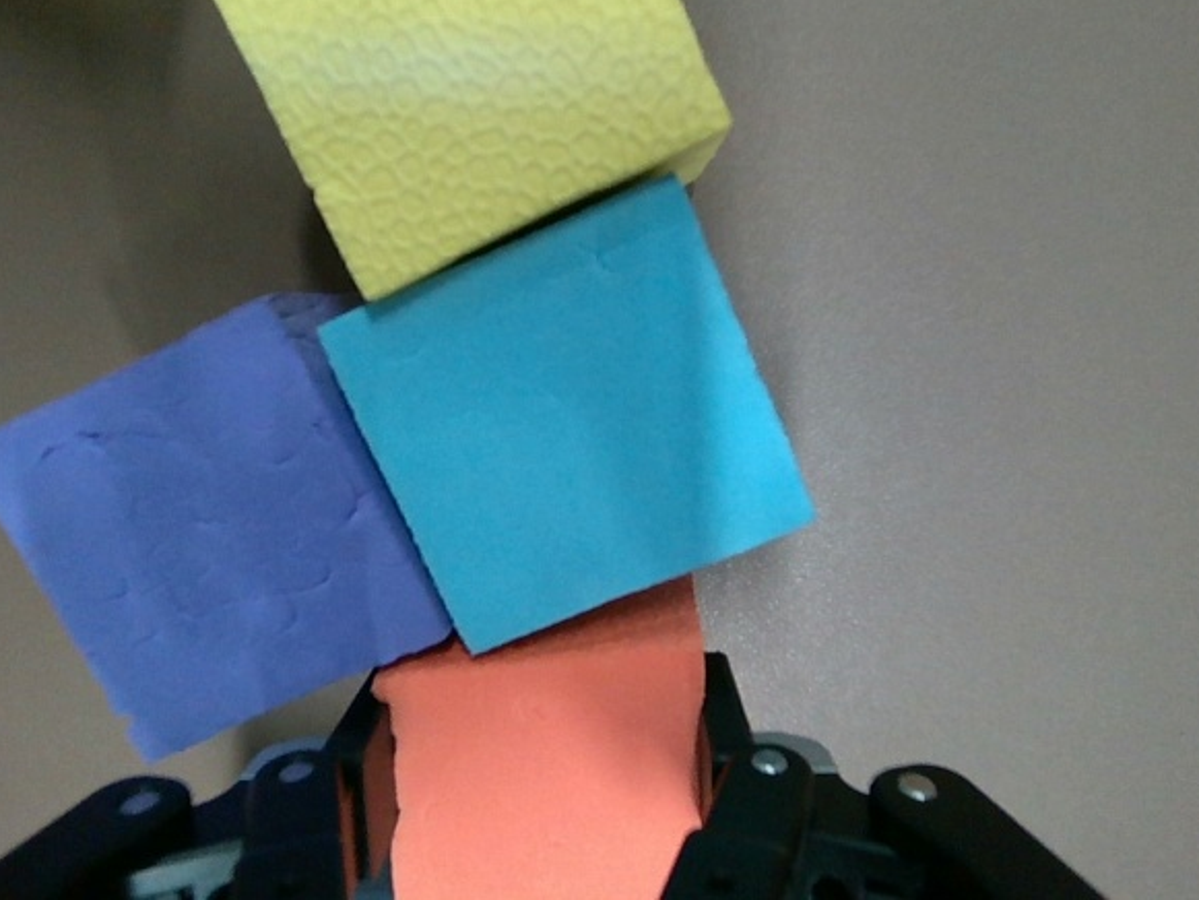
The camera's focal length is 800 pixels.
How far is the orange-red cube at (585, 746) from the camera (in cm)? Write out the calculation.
True size: about 5.1 cm
Opposite edges: (394, 765), (696, 735)
Apparent size = sqrt((696 - 394)^2 + (765 - 735)^2) = 303 px
Distance = focal length * true size / apparent size = 800 * 5.1 / 303 = 13.5 cm
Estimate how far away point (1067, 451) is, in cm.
18.1
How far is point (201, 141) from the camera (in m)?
0.177
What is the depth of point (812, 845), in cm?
9.8
